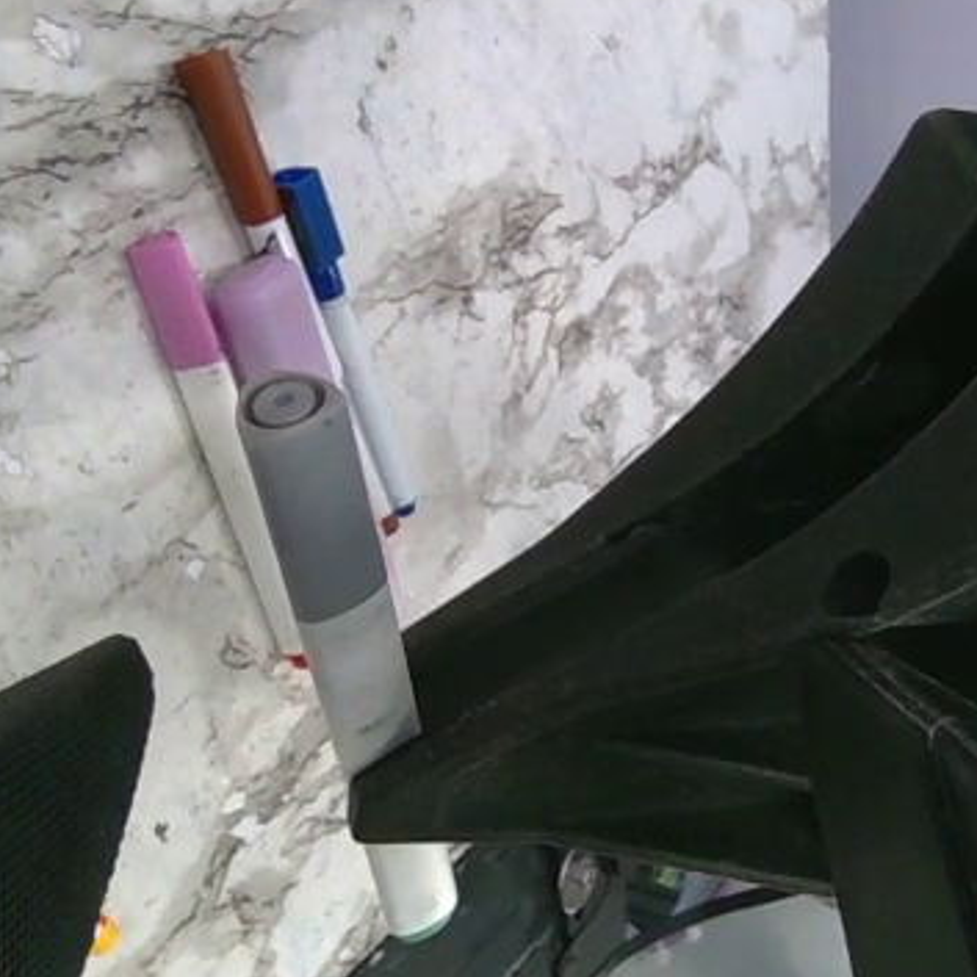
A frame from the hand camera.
To protect a centred gripper from the lilac cap at (x=164, y=275), on which side should a bumper pad go, right or left? Format: JSON
Answer: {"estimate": "left"}
A robot reported the grey cap at (x=297, y=424) as the less distant object compared with the blue cap at (x=303, y=197). Was that report accurate? Format: JSON
Answer: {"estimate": "yes"}
Considering only the blue cap at (x=303, y=197) and the grey cap at (x=297, y=424), is the grey cap at (x=297, y=424) in the foreground or the background? Format: JSON
Answer: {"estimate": "the foreground"}
